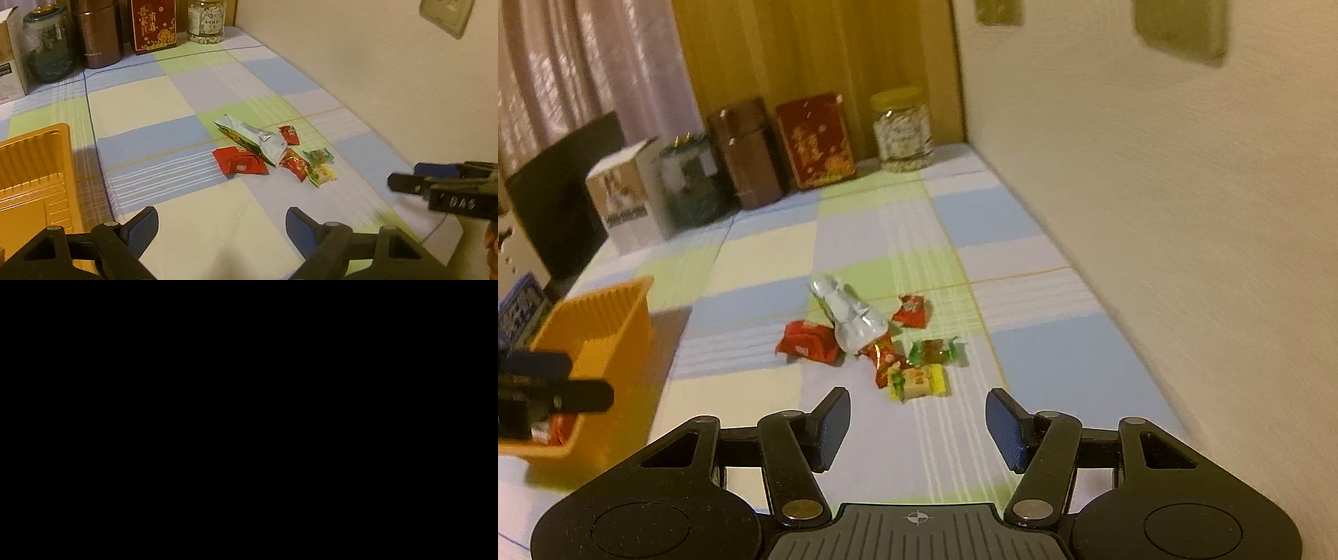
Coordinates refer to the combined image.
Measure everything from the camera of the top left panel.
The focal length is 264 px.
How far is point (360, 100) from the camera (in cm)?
46.7
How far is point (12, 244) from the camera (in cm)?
23.7
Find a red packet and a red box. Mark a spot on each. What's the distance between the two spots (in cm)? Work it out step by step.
Red packet: pixel (240, 162), depth: about 34.9 cm
Red box: pixel (154, 18), depth: about 54.0 cm
Offset in the image plane: about 36.4 cm
Depth offset = 54.0 - 34.9 = 19.1 cm
Total distance = sqrt(offset in the image plane^2 + depth offset^2) = sqrt(36.4^2 + 19.1^2) = 41.1 cm
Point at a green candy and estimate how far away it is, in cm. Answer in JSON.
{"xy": [318, 157], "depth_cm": 37.2}
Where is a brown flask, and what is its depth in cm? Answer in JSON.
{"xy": [98, 25], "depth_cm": 47.9}
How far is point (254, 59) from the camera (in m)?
0.608
